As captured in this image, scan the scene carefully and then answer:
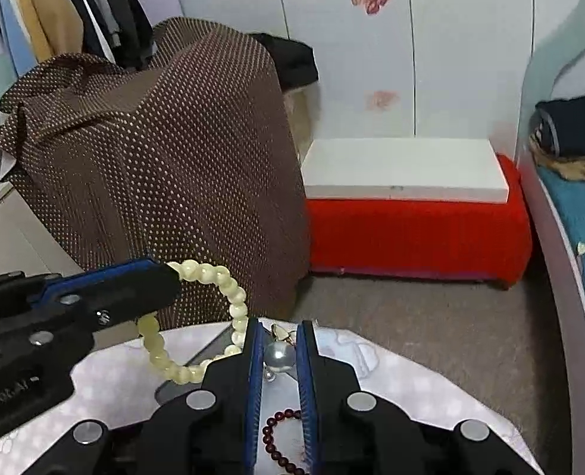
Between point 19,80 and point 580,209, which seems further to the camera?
point 580,209

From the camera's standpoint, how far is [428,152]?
1.10 metres

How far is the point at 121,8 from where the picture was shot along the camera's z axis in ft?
2.92

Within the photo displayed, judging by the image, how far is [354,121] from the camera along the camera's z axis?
4.028 feet

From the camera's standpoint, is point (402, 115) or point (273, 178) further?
point (402, 115)

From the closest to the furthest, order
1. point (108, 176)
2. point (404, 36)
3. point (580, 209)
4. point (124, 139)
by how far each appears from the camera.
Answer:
1. point (124, 139)
2. point (108, 176)
3. point (580, 209)
4. point (404, 36)

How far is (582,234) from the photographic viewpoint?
26.55 inches

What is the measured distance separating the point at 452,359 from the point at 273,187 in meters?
0.71

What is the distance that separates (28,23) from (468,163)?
130.9 cm

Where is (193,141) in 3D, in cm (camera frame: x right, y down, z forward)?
(-17.9, -17.3, 63.3)

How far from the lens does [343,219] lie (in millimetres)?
1069

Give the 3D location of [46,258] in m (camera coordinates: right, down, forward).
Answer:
(-0.630, 0.052, 0.789)

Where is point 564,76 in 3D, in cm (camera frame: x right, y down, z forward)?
(87.5, -51.2, 85.0)

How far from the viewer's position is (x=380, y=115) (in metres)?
1.19

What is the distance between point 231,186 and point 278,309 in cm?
41.3

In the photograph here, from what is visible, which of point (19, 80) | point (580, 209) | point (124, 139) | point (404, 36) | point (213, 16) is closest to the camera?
point (124, 139)

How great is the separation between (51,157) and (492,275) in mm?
1260

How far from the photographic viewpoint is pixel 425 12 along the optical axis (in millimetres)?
902

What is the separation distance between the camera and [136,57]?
3.261 ft

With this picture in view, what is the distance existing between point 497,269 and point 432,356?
347 millimetres

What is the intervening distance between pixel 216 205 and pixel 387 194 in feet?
1.75

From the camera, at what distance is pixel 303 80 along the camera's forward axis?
1.01 meters

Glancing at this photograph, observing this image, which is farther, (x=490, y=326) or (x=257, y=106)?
(x=490, y=326)
